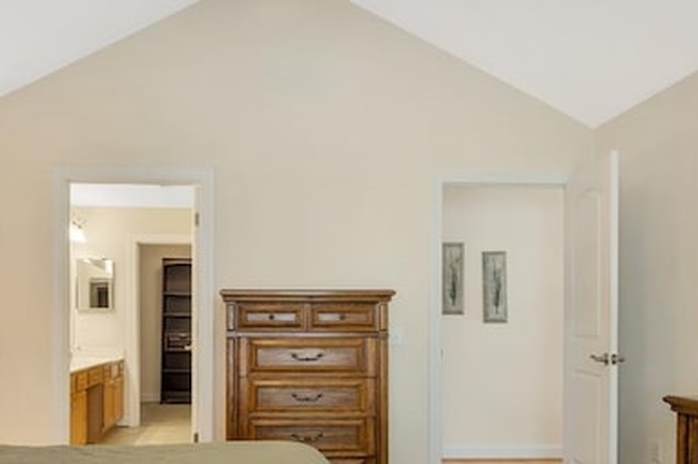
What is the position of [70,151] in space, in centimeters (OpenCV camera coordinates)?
(-177, -51, 371)

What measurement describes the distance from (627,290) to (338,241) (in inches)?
69.0

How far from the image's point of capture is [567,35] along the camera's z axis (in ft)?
11.7

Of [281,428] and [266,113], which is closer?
[281,428]

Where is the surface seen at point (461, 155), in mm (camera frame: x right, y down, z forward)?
(703, -483, 4109)

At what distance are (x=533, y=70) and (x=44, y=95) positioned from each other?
9.93 ft

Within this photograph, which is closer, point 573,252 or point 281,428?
point 281,428

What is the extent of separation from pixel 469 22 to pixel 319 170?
1.21 metres

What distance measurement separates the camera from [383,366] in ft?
11.0

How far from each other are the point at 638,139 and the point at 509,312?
1.81 m

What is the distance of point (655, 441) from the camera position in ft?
11.8

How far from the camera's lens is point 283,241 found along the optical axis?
12.7 feet

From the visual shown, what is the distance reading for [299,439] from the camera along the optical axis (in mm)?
3222

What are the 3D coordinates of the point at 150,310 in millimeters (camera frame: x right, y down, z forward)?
(-2719, 1070, 7999)

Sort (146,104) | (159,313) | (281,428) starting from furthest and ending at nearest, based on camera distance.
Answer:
(159,313)
(146,104)
(281,428)

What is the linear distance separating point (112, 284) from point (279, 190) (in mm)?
3369

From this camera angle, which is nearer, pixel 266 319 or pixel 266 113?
pixel 266 319

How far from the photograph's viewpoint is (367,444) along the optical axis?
3301 millimetres

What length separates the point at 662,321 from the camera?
11.8ft

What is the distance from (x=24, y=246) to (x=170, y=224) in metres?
3.03

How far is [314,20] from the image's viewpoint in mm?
4035

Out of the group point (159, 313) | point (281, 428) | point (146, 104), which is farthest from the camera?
point (159, 313)

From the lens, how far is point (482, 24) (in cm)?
374
